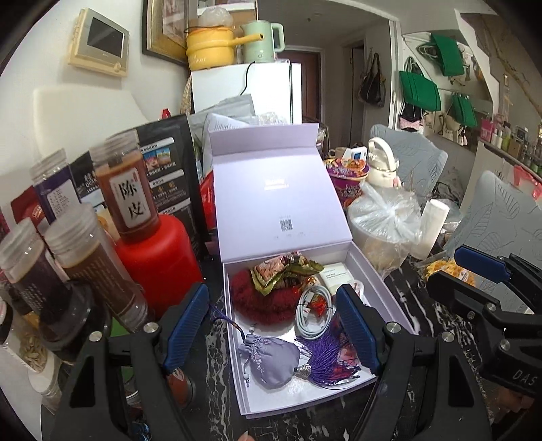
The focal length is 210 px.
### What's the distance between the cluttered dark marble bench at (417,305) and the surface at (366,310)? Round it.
31 cm

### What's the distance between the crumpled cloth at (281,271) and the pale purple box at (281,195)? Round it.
15 cm

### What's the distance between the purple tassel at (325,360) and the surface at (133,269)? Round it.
25 cm

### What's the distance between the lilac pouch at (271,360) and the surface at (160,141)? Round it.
34 cm

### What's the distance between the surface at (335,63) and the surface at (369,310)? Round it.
371 cm

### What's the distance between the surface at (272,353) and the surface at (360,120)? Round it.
307 cm

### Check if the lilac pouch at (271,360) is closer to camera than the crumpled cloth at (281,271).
yes

